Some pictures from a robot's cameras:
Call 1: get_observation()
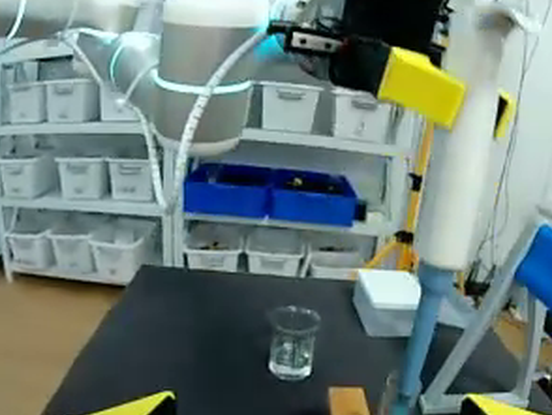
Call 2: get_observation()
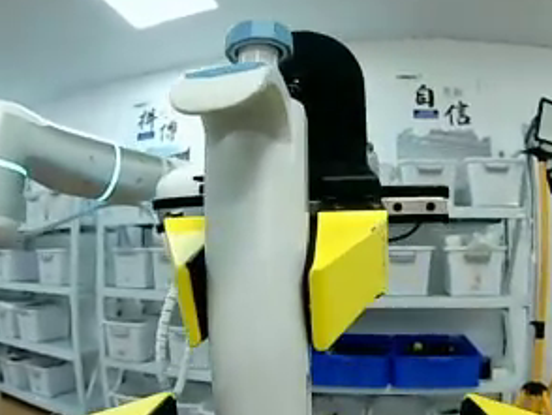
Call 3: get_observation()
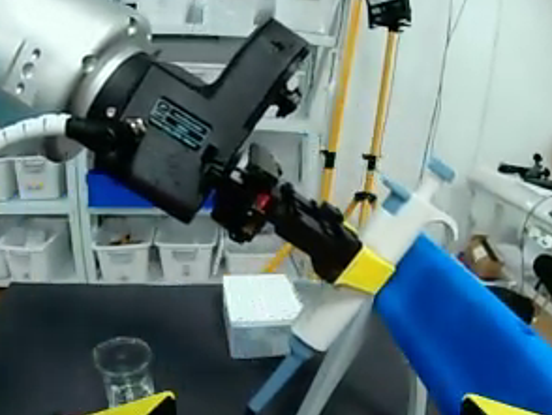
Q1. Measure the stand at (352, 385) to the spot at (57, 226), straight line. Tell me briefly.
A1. 201.6 centimeters or so.

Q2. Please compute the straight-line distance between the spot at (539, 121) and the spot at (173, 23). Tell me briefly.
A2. 262.8 centimeters or so.

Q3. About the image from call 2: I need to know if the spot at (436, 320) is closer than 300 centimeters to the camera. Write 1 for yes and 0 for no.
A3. 1

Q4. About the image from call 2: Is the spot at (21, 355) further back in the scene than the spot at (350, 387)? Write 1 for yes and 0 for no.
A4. 1

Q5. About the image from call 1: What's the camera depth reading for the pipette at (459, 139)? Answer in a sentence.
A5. Its depth is about 15.5 centimeters.

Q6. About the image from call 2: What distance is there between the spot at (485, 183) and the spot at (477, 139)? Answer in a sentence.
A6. That's roughly 66.4 centimeters.

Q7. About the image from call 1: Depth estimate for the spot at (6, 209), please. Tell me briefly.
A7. 213.9 centimeters or so.

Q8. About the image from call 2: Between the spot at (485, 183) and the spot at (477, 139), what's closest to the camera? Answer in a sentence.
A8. I'd say the spot at (485, 183).

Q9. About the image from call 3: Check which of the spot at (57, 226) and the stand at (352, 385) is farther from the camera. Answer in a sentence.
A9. It would be the spot at (57, 226).

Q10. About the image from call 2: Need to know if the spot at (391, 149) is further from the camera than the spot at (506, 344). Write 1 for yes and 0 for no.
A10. 1

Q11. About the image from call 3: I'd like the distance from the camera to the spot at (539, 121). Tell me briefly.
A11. About 252.8 centimeters from the camera.

